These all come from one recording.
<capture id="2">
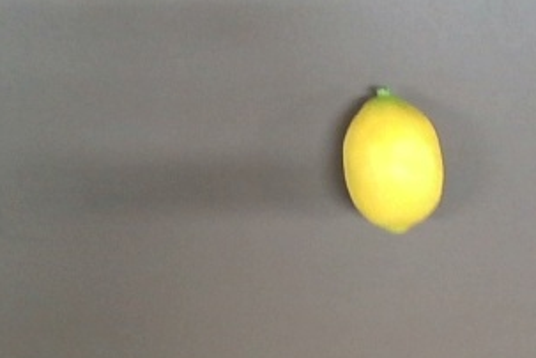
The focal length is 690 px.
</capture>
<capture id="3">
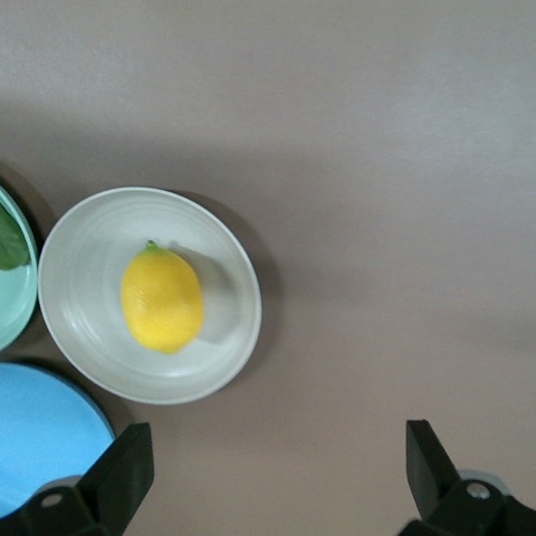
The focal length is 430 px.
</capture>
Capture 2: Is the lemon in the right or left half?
right
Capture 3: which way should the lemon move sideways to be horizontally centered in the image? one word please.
right
